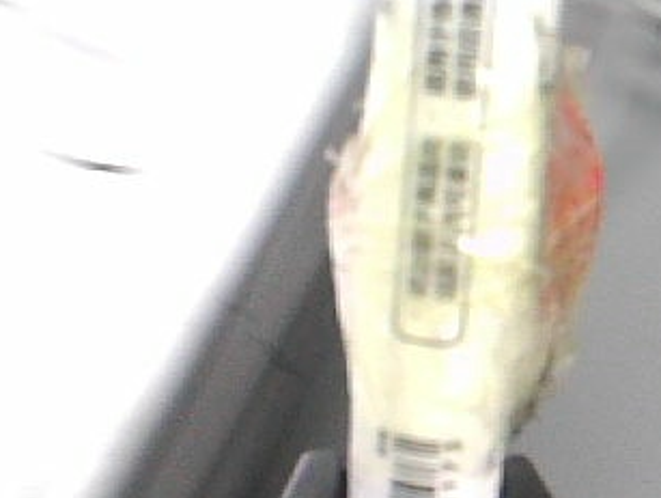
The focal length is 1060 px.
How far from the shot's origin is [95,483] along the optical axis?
0.940ft

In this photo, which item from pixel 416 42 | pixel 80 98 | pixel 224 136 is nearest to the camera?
pixel 416 42

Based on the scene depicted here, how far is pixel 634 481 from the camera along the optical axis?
1.05 m

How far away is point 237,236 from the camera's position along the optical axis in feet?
1.01

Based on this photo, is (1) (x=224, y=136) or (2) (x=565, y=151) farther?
(1) (x=224, y=136)

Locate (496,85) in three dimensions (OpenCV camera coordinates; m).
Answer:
(0.013, -0.013, 0.084)

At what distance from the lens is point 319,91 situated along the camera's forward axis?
1.055 feet

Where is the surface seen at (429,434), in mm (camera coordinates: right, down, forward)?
(8, 16, 89)

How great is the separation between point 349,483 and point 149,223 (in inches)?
8.04

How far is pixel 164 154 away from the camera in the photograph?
29.8cm

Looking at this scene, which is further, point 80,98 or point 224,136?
point 224,136

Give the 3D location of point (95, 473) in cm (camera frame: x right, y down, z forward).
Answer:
(-6.1, 5.8, 28.6)

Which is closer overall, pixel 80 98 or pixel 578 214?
pixel 578 214

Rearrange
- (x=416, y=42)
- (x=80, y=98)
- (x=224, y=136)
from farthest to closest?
(x=224, y=136), (x=80, y=98), (x=416, y=42)

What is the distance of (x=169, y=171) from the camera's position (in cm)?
29.9

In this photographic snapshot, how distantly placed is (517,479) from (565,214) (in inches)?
1.07

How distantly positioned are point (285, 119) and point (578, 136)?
219 mm

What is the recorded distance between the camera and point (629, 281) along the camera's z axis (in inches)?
45.43

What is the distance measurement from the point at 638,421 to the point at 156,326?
88.0 centimetres

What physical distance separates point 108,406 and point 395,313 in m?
0.21

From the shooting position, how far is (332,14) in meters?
0.33

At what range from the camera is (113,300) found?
0.29m
